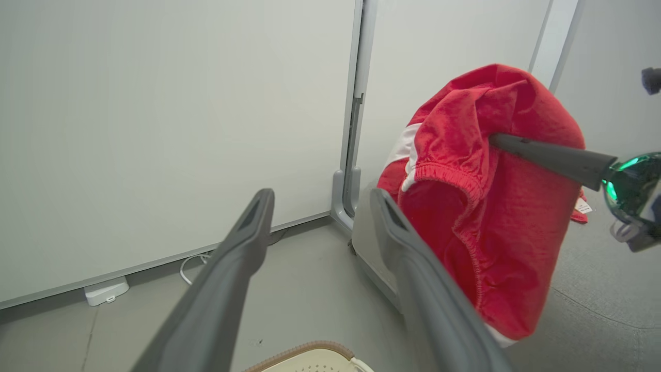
Compute the depth of the surface at (195, 153) in camera coordinates. 0.616 m
Compute the depth of the surface at (131, 163) in camera coordinates. 0.551 m
Compute the depth of the surface at (503, 160) in camera coordinates. 0.203 m
